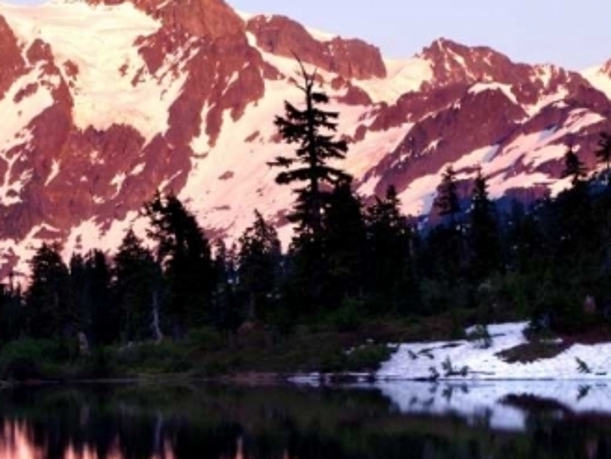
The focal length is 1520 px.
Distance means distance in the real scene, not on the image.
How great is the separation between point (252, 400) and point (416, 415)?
14049mm

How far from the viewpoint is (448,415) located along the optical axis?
1959 inches

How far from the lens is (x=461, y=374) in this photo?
7421cm

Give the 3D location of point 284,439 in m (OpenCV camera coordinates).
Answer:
(-0.59, 5.83, 42.15)

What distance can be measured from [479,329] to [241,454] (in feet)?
140

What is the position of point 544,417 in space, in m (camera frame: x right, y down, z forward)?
(7.42, 5.83, 47.77)

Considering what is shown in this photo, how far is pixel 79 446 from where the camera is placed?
41913 millimetres

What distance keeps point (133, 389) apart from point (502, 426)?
3747 cm

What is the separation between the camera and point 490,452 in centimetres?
3681

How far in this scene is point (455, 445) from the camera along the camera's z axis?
38695 mm

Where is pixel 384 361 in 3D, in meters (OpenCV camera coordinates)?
(4.13, 6.87, 79.78)

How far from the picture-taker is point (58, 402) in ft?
220

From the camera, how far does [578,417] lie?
47471mm

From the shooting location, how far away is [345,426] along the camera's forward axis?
45.9 meters

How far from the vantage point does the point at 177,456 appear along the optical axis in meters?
38.5
